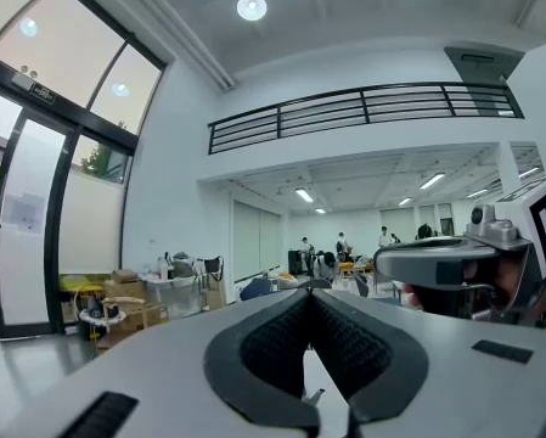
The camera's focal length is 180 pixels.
Operator: Who is nearer to the camera, the spot at pixel <304, 211> or the spot at pixel <228, 142>?
Robot: spot at pixel <228, 142>
Operator: Who is nearer to the camera, the spot at pixel <235, 169> or the spot at pixel <226, 187>?
Robot: spot at pixel <235, 169>
Operator: Who is nearer to the camera, the spot at pixel <269, 220> or the spot at pixel <290, 74>?
Robot: spot at pixel <290, 74>
